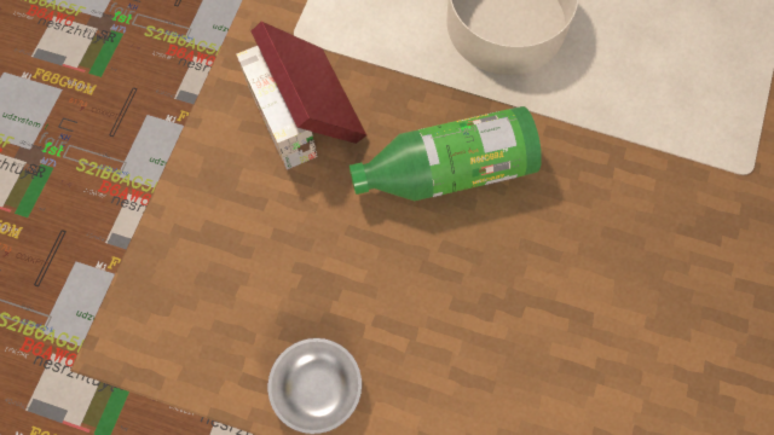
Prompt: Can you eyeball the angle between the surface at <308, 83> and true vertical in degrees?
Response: 34

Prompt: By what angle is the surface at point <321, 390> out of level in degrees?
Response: 0

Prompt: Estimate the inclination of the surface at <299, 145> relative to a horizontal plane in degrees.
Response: 90

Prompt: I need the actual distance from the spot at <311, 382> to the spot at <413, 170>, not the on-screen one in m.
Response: 0.221

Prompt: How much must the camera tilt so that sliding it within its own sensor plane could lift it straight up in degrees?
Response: 70

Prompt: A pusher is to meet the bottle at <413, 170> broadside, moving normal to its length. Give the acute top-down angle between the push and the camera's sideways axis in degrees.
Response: 77

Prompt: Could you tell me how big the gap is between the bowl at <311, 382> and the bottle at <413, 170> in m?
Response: 0.145

